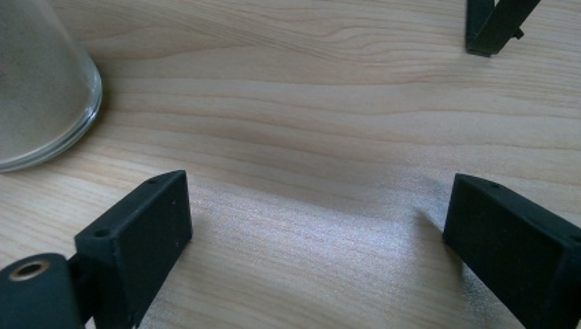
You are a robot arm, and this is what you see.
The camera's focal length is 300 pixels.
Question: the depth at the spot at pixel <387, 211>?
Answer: 6.1 centimetres

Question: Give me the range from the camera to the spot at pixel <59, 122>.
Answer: 6.1 centimetres

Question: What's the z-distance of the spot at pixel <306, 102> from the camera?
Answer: 7.4 centimetres

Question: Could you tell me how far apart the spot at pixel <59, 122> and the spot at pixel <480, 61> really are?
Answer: 10.4 centimetres

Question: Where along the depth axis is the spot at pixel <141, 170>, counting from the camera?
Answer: 6.5 centimetres

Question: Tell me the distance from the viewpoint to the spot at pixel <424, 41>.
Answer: 8.5 centimetres

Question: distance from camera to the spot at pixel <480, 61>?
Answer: 8.2 centimetres

